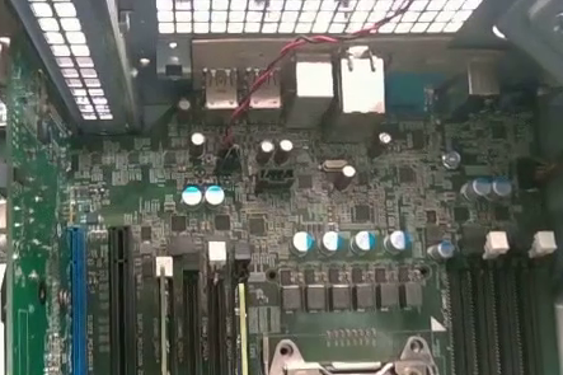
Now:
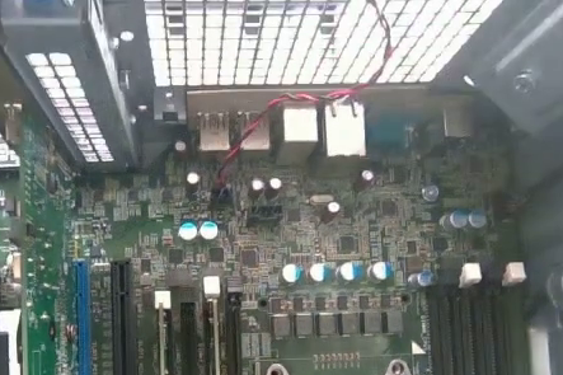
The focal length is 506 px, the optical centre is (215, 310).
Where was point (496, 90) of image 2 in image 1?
[529, 38]
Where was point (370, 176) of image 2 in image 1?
[388, 139]
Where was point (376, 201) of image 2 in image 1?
[393, 168]
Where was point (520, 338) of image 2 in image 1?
[548, 315]
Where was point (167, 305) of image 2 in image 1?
[169, 273]
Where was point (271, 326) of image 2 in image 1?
[280, 299]
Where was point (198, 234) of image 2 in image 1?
[203, 199]
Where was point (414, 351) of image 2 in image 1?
[434, 328]
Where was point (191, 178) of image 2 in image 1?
[196, 139]
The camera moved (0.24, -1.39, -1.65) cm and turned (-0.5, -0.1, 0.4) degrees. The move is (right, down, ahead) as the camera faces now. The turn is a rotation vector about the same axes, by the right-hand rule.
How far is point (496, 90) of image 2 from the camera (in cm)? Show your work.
Match in image 1: (529, 38)
Lens distortion: small
Corrected for the turn = (529, 38) rotated by (0.5, 0.1, -0.4) degrees = (530, 30)
Parallax in y = 30 - 90 = -60 px
Pixels from centre = 30 - 310 = -280 px
Depth = (focal length * move down - pixels from centre * move ahead) / parallax = (506 * (-1.39) - (-280) * (-1.65)) / (-60) = (-703.34 - 462) / (-60) = -1165.34 / (-60) = 19.4 cm
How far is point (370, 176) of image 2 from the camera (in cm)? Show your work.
Match in image 1: (388, 139)
Lens distortion: small
Corrected for the turn = (388, 139) rotated by (0.5, 0.1, -0.4) degrees = (388, 133)
Parallax in y = 133 - 176 = -43 px
Pixels from centre = 133 - 310 = -177 px
Depth = (focal length * move down - pixels from centre * move ahead) / parallax = (506 * (-1.39) - (-177) * (-1.65)) / (-43) = (-703.34 - 292.05) / (-43) = -995.39 / (-43) = 23.1 cm
